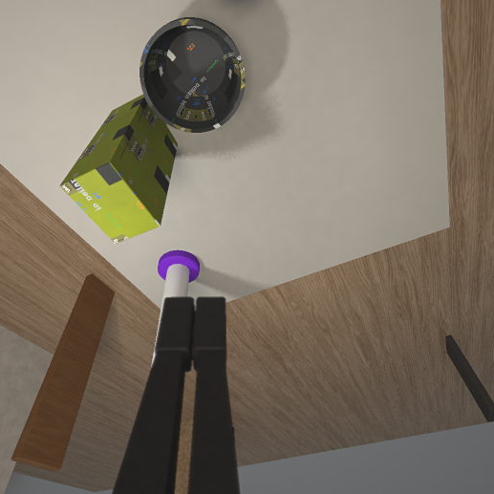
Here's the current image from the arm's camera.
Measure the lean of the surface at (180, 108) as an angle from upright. 14°
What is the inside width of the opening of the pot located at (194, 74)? 115 millimetres
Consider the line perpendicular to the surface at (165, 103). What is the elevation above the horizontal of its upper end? 9°
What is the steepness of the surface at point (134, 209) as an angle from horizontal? 0°
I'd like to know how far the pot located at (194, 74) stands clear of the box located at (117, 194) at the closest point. 19 millimetres
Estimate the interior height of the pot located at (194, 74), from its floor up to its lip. 78 millimetres
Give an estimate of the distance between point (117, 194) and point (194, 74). 229 millimetres
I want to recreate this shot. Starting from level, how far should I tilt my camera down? 47°
